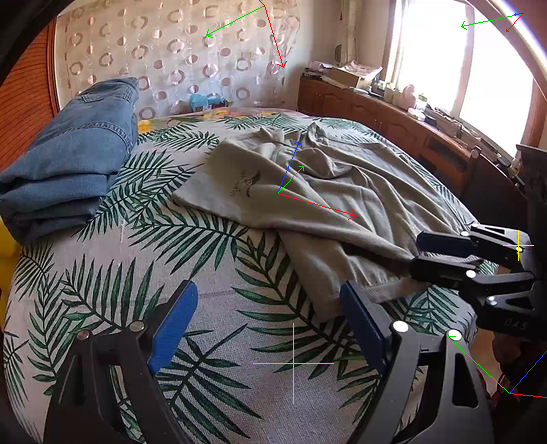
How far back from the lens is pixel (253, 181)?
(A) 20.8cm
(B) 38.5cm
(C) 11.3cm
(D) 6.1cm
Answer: A
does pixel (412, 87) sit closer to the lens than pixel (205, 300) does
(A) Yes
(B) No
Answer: B
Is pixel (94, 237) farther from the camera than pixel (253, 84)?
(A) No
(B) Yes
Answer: A
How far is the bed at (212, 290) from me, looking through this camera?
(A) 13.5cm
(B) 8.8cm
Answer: A
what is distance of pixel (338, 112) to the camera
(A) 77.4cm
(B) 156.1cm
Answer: B
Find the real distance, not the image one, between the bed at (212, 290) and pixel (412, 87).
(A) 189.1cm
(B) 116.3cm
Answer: A
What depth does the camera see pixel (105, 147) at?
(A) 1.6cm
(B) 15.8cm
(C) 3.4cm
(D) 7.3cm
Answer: B
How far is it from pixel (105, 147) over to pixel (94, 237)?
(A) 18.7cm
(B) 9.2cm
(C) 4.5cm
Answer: B
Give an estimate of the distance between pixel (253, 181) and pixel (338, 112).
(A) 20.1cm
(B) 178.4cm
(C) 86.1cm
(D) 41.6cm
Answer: B
